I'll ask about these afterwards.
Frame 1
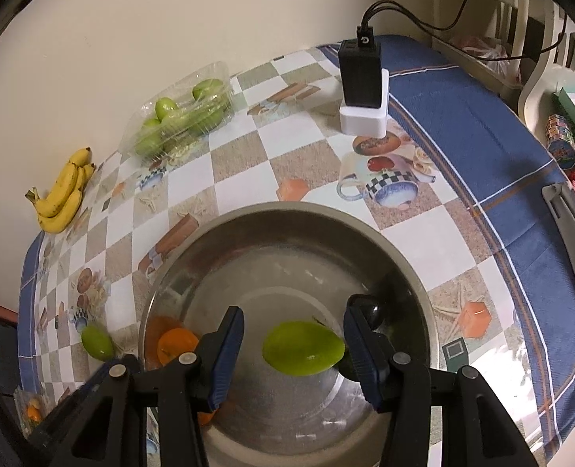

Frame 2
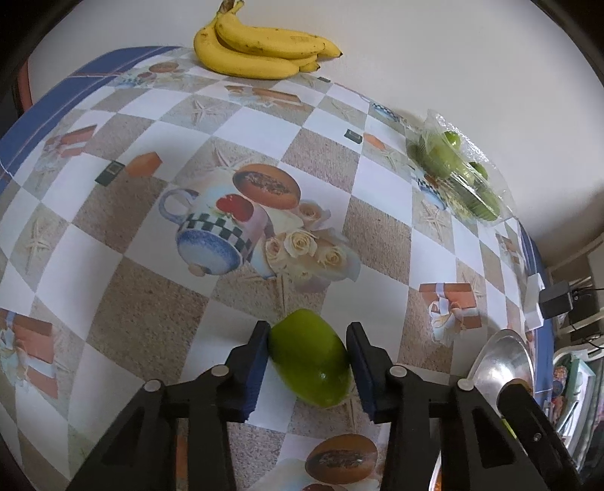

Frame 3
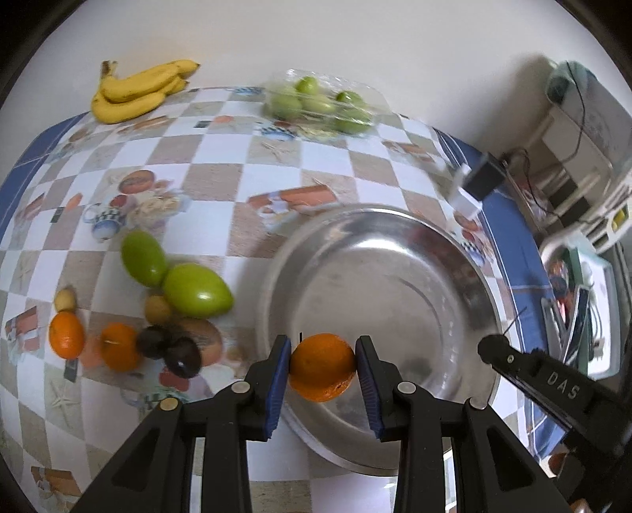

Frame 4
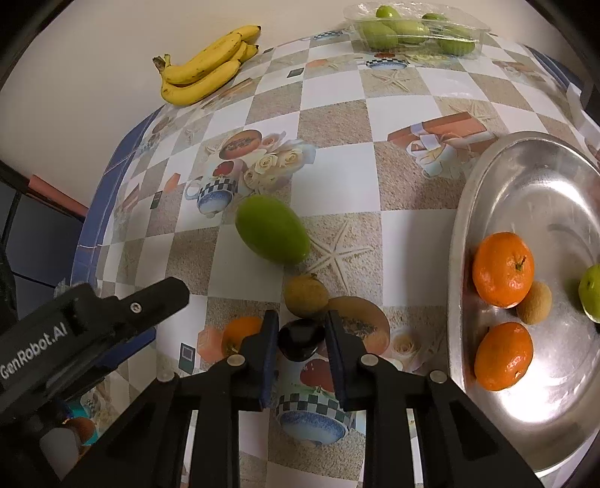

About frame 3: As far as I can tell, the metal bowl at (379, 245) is 9in from the camera.
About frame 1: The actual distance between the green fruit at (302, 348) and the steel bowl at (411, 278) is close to 3in.
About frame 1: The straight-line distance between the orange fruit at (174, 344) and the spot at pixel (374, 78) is 11in.
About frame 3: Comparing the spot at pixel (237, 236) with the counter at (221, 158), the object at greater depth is the counter at (221, 158).
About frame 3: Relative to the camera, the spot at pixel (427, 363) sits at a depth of 8in.
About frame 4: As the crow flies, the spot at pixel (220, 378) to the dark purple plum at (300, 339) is 2in.
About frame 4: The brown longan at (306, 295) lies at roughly 5in from the camera.
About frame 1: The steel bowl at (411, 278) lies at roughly 5in from the camera.
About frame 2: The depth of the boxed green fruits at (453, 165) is 9in.
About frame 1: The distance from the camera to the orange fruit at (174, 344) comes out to 6in.
